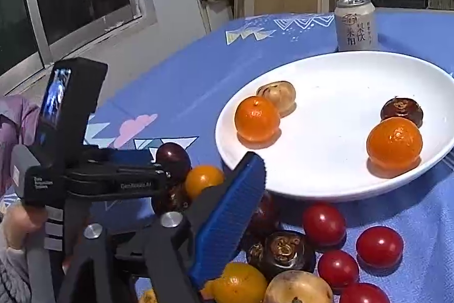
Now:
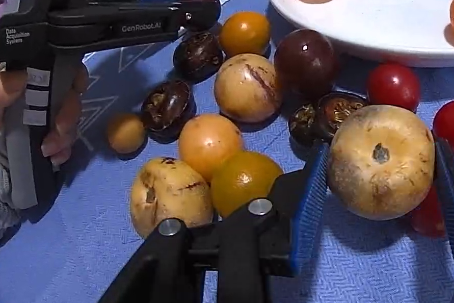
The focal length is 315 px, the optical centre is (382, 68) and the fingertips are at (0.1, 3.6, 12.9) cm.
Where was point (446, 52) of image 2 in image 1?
[363, 190]
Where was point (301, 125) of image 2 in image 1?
[255, 259]
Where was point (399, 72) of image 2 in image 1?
[325, 211]
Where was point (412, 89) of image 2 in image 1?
[338, 222]
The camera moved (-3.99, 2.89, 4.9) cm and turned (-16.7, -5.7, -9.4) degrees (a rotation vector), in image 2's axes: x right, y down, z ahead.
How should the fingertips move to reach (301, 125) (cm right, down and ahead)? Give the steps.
Match in image 1: (255, 259)
Lens distortion: too large to triangulate
Depth by eye ≈ 15.9 cm
Right of the camera ≈ -4.2 cm
Down from the camera ≈ 3.0 cm
Offset = (right, down, depth) - fingertips = (-4.2, 3.0, 15.9) - (0.1, 3.6, 12.9) = (-4.3, -0.6, 3.0) cm
If I closed now, would that point be between the fingertips? no
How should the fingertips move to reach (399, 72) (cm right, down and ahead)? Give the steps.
Match in image 1: (325, 211)
Lens distortion: too large to triangulate
Depth by eye ≈ 17.6 cm
Right of the camera = (x - centre x) · depth / focal length = (399 - 382) · 17.6 / 315 = 0.9 cm
Down from the camera = (y - centre y) · depth / focal length = (72 - 68) · 17.6 / 315 = 0.2 cm
Offset = (right, down, depth) - fingertips = (0.9, 0.2, 17.6) - (0.1, 3.6, 12.9) = (0.8, -3.4, 4.7) cm
If I closed now, would that point be between the fingertips? no
